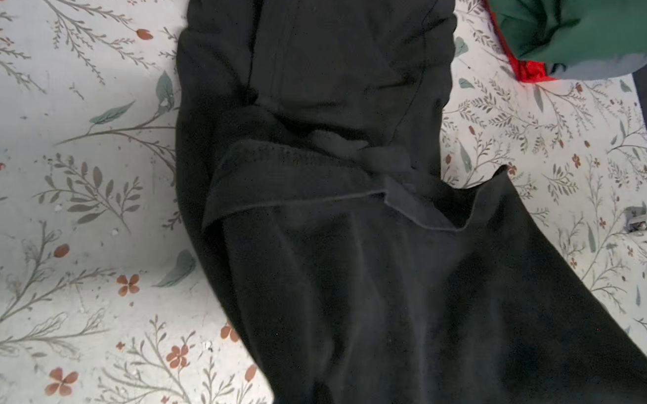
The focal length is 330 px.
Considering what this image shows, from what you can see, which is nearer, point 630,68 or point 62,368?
point 62,368

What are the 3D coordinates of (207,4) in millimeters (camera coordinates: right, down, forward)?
(-83, -130, 235)

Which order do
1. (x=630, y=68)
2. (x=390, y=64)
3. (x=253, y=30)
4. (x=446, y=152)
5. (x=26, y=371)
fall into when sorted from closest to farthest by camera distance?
(x=26, y=371) < (x=253, y=30) < (x=390, y=64) < (x=446, y=152) < (x=630, y=68)

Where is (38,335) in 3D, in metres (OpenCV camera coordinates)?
(-0.150, 0.065, 0.162)

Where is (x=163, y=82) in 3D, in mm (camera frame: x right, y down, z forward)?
(-107, -75, 218)

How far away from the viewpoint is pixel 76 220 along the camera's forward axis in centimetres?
18.0

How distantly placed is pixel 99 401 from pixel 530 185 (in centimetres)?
42.6

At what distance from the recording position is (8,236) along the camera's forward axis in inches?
6.45

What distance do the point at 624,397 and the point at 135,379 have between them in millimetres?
250

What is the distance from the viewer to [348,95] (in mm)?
267

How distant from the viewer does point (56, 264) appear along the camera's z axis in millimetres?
171

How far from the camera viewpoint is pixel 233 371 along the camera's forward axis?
20.3cm

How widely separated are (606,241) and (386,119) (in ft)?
1.15

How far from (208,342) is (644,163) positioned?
0.64 m

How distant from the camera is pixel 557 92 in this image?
449 mm

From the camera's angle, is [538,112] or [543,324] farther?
[538,112]

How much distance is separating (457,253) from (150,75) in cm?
24.0

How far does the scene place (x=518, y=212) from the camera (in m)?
0.27

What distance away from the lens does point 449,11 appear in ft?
1.06

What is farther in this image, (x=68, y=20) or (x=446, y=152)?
(x=446, y=152)

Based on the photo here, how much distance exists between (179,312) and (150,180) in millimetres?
79

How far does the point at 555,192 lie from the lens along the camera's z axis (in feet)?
1.33

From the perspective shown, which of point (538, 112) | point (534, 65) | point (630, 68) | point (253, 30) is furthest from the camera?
point (630, 68)
